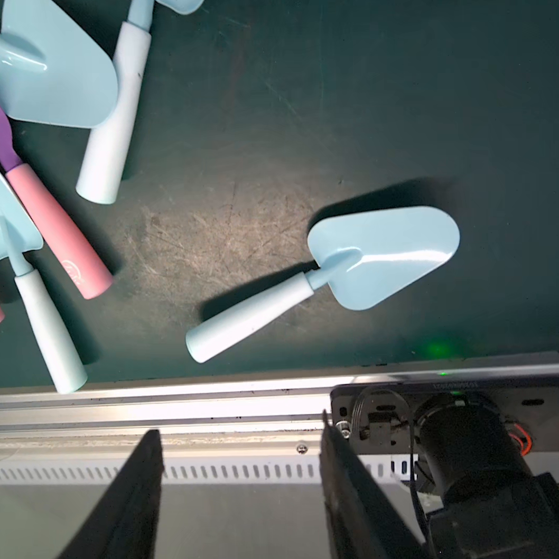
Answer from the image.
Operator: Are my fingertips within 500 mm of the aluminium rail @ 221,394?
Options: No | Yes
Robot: Yes
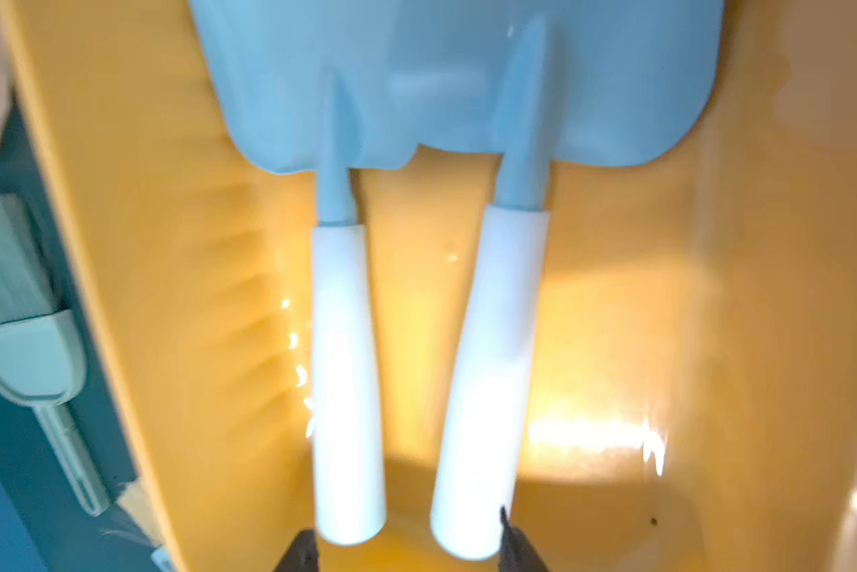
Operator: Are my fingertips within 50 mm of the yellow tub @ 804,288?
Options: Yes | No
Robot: No
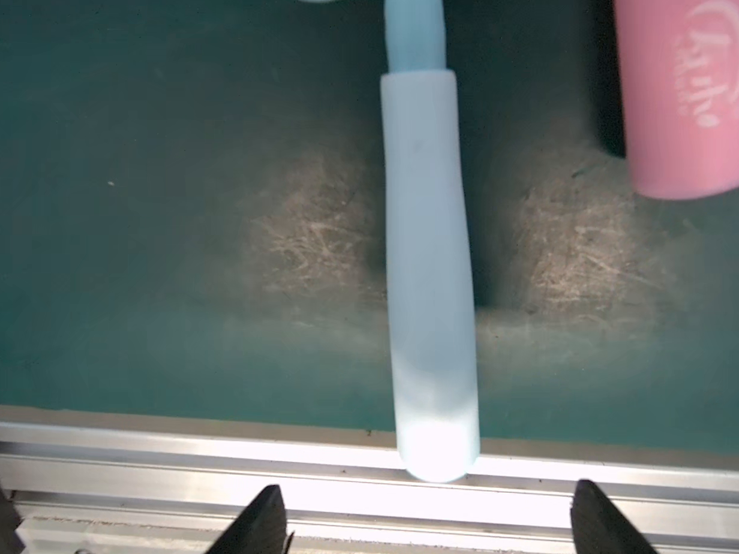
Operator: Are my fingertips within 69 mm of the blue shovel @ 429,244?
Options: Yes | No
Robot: Yes
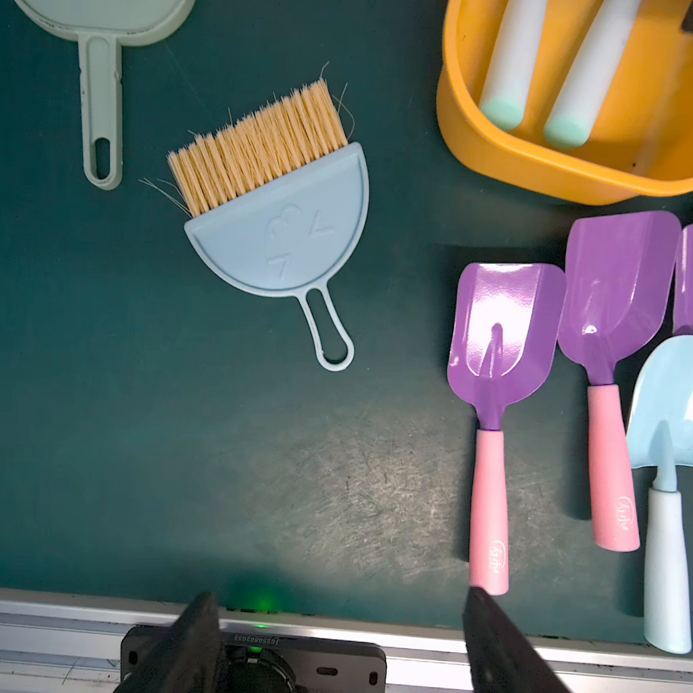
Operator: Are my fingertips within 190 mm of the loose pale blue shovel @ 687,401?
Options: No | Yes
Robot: No
